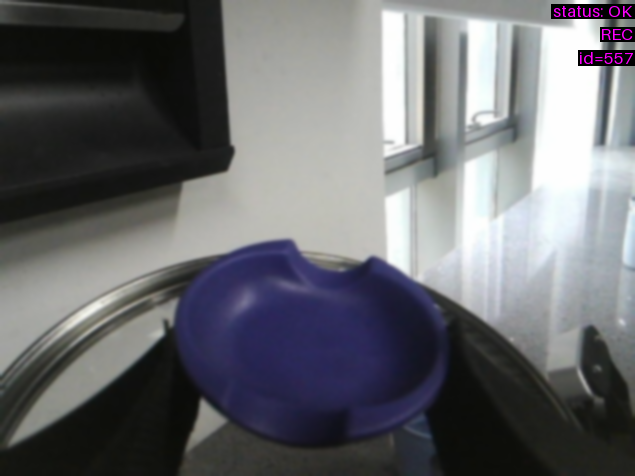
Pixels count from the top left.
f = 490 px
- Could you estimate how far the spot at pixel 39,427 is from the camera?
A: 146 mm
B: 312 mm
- A: 146 mm
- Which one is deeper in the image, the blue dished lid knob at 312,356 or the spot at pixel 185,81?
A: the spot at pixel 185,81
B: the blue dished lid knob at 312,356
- A: the spot at pixel 185,81
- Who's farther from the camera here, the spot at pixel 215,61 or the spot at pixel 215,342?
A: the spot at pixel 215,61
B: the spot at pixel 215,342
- A: the spot at pixel 215,61
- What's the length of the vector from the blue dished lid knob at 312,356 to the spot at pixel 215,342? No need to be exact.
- 21 mm
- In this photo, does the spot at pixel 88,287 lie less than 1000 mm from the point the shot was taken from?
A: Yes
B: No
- A: Yes
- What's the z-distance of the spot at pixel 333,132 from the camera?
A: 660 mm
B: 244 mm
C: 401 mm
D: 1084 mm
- A: 660 mm
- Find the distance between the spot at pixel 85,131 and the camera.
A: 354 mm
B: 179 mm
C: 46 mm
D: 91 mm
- A: 354 mm
